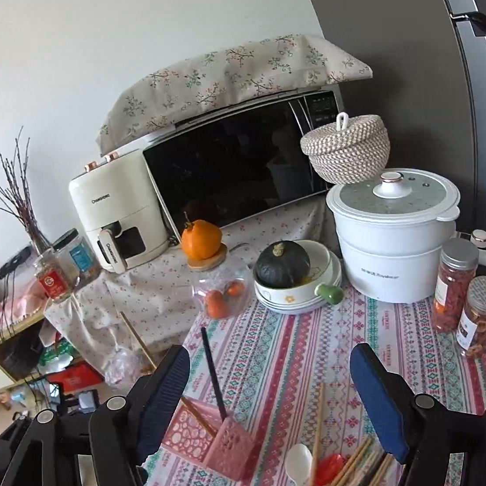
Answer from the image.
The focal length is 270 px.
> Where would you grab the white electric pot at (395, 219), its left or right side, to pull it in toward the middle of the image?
left
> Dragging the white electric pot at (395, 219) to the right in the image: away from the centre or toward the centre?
away from the centre
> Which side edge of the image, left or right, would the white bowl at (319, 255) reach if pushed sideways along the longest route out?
left
